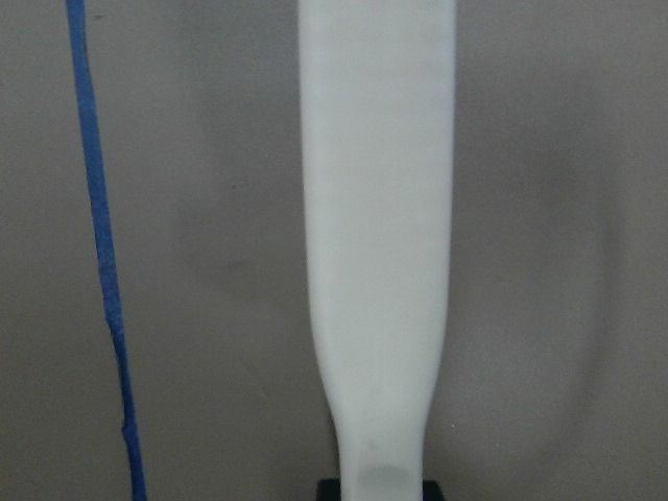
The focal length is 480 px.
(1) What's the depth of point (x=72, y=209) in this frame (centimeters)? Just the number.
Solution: 26
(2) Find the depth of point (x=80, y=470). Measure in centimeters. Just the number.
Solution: 28
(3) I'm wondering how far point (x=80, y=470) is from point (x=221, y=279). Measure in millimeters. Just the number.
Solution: 142
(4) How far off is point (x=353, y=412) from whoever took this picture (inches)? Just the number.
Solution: 5
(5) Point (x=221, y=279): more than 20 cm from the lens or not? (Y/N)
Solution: Y
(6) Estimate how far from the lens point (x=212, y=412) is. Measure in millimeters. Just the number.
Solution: 268
